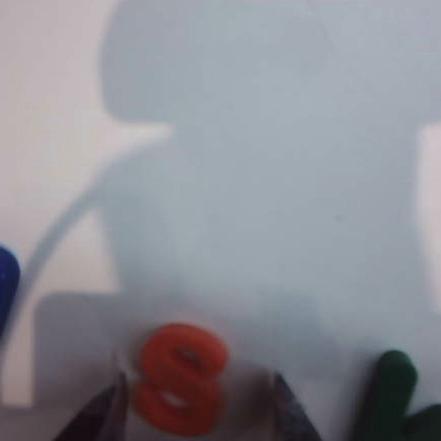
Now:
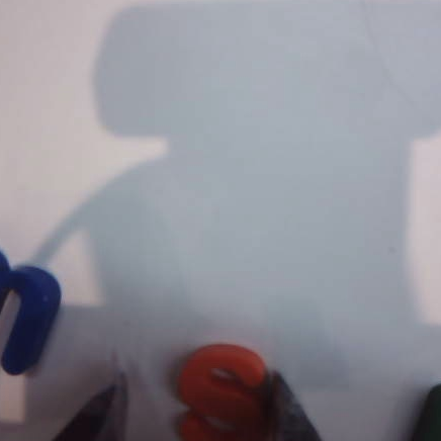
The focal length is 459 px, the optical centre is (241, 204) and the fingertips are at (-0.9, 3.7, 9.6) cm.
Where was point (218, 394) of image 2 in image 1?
[175, 371]
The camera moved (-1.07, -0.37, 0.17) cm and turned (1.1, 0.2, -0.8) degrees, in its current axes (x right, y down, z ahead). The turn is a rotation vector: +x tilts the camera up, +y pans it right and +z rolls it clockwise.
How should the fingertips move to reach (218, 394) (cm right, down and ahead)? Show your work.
In image 1: (175, 371)
Lens distortion: small
Corrected for the turn = (175, 371) rotated by (-1.1, -0.2, 0.8) degrees = (170, 380)
Disparity in x = 170 - 218 = -48 px
Pixels from centre = 170 - 241 = -71 px
Depth = (focal length * move right - pixels from centre * move ahead) / disparity = (459 * (-1.07) - (-71) * 0.17) / (-48) = (-491.13 - (-12.07)) / (-48) = -479.06 / (-48) = 10.0 cm
Right of the camera = (x - centre x) * depth / focal length = (218 - 241) * 10.0 / 459 = -0.5 cm
Down from the camera = (y - centre y) * depth / focal length = (394 - 204) * 10.0 / 459 = 4.1 cm
From the fingertips = (right, down, depth) - fingertips = (-0.5, 4.1, 10.0) - (-0.9, 3.7, 9.6) = (0.4, 0.4, 0.4) cm
Between the fingers? yes
